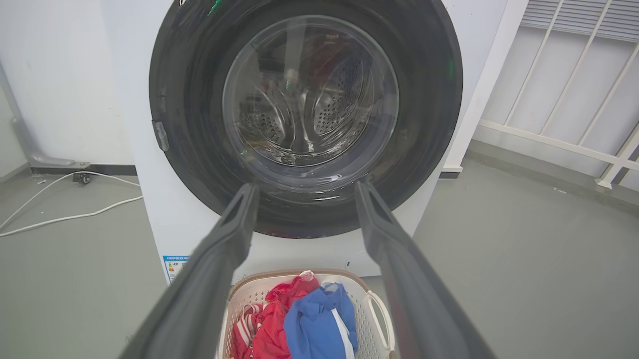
From the lens, the white washing machine seen at column 189, row 234 is about 51.8 centimetres away.
Seen from the camera, point column 566, row 277 lies at a depth of 80.8 centimetres.
In this image, the depth of point column 231, row 36 is roughly 34.7 centimetres.
Of point column 451, row 206 and point column 73, row 58, the camera is closer to point column 73, row 58.
The distance separating point column 231, row 36 and the white washing machine seen at column 189, row 234 is roughly 39.7 centimetres.
